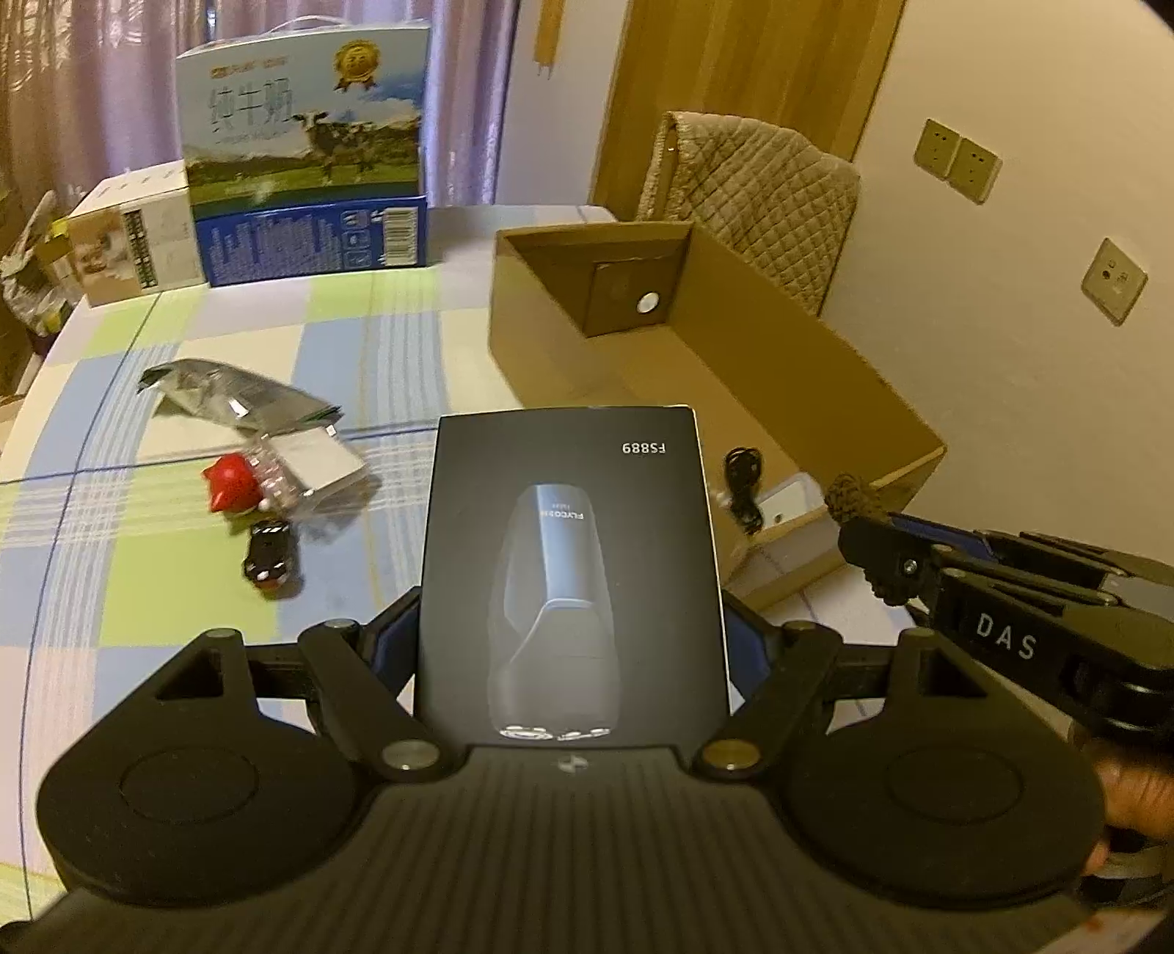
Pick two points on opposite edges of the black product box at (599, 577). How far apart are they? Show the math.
Physical size ≈ 7.5 cm
Edges: (423, 568), (718, 584)
Size in the image = √((718 - 423)² + (584 - 568)²) = 295 px
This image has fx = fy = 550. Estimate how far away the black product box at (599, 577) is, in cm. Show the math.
Distance = focal length · physical size / size in the image = 550 · 7.5 / 295 = 14.0 cm
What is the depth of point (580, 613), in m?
0.13
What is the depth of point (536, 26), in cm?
91.3
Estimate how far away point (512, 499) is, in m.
0.14
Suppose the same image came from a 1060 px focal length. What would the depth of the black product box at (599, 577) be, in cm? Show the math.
Distance = focal length · physical size / size in the image = 1060 · 7.5 / 295 = 26.9 cm
